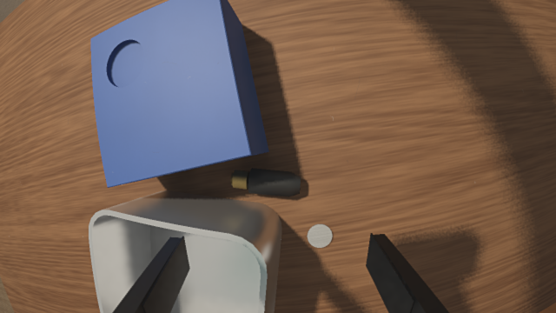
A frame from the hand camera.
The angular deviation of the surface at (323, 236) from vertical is 90 deg.
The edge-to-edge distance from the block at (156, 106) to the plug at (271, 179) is 7 millimetres.
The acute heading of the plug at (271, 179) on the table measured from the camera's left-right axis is 5 deg.
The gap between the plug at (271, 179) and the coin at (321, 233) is 29 millimetres.
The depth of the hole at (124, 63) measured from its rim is 4 millimetres.
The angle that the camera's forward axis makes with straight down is 7 deg.
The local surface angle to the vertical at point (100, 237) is 0 deg.
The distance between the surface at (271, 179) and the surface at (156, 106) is 88 millimetres.
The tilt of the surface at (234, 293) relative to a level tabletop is 0 deg.
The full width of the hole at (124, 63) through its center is 31 millimetres.
